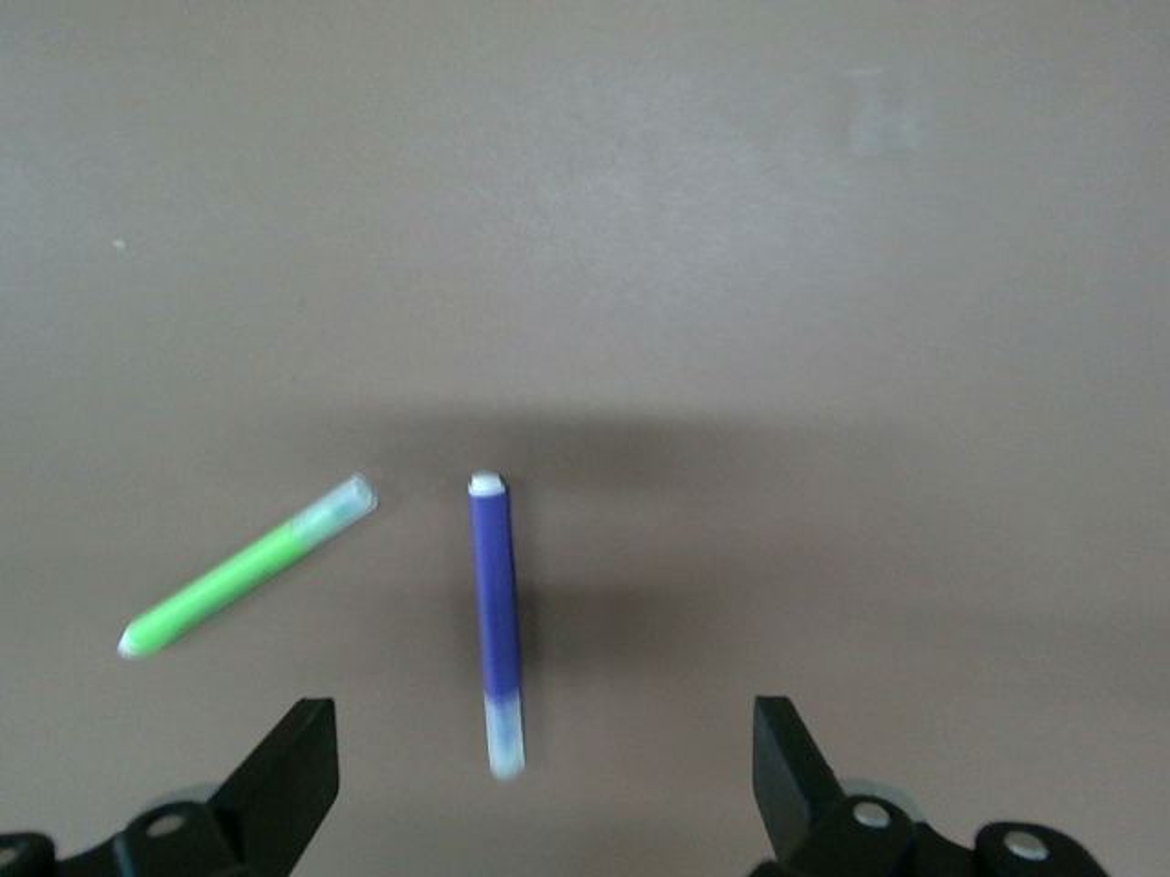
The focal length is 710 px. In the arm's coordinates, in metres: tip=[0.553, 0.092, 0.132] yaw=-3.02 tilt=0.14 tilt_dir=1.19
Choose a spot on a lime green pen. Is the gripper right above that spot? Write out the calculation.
Lime green pen: pixel (351, 501)
Spot straight below the gripper: (587, 526)
Offset right in the picture ≈ -0.098 m
Offset up in the picture ≈ 0.013 m
Picture right, in the arm's axes = (cos(yaw), sin(yaw)) = (cos(-3.02), sin(-3.02)) = (-0.993, -0.121)
Picture up, in the arm's axes = (-sin(yaw), cos(yaw)) = (0.121, -0.993)
Move = offset right × picture right + offset up × picture up = -0.098 × (-0.993, -0.121) + 0.013 × (0.121, -0.993) = (0.099, -0.001) m
New position = tip + move = (0.553, 0.092) + (0.099, -0.001) = (0.652, 0.091) m
Length of the move = √(0.099² + (-0.001)²) = 0.099 m
Lined up (within 0.02 m)? 0.099 ≥ 0.02, so no
